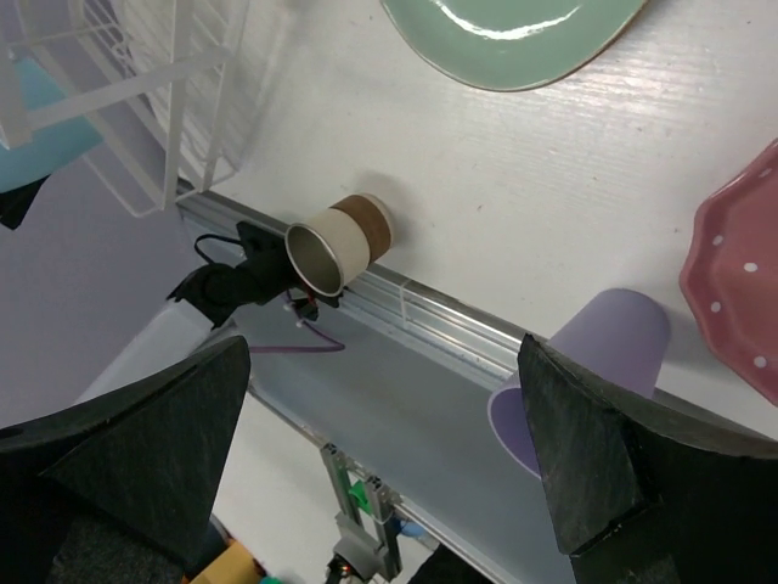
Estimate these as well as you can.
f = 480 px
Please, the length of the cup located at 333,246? 10.7 centimetres
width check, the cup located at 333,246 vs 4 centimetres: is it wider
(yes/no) yes
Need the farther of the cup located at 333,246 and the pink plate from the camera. the cup
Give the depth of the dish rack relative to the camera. 62.6 centimetres
